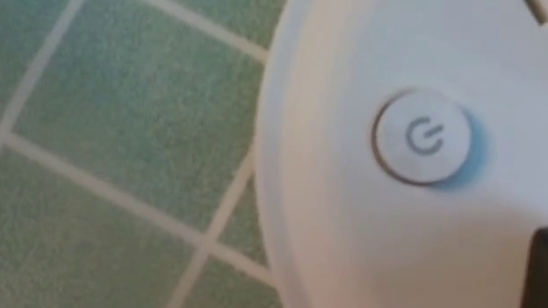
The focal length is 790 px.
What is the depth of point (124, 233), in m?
0.158
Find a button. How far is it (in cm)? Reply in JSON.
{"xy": [421, 133], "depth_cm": 13.1}
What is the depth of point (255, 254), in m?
0.157
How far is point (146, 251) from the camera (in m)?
0.157
